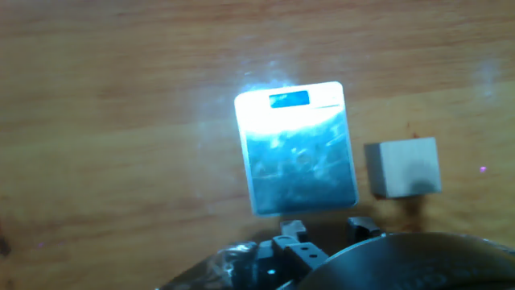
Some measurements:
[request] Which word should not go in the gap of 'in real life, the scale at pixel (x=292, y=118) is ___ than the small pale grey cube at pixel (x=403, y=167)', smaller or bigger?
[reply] Smaller.
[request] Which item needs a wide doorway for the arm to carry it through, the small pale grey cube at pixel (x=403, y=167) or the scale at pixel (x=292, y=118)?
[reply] The scale.
